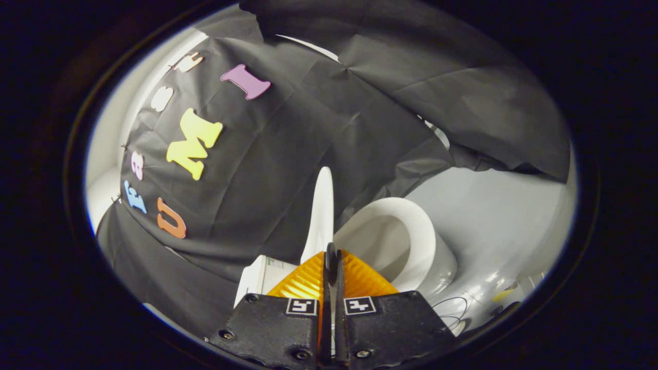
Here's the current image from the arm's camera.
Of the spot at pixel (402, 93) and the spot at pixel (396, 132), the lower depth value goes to the spot at pixel (402, 93).
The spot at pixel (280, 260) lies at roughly 116cm from the camera.
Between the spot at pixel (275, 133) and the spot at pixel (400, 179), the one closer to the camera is the spot at pixel (275, 133).
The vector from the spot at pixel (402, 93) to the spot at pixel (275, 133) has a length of 68cm.
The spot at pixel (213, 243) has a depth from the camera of 90cm.
